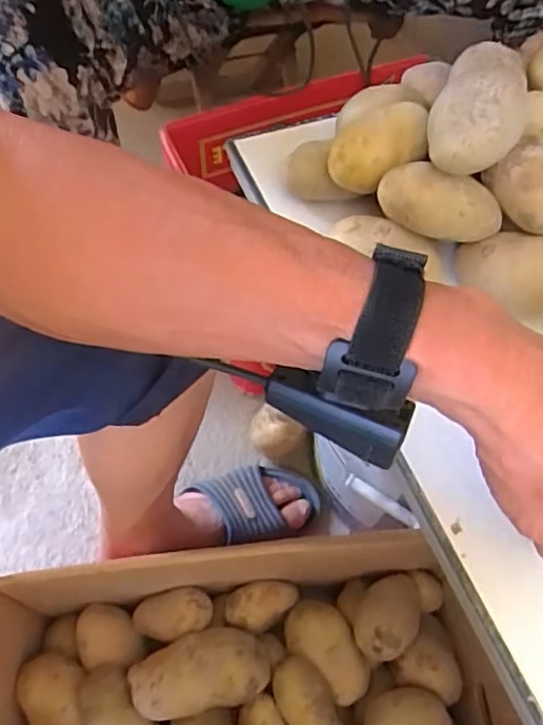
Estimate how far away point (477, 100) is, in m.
0.36
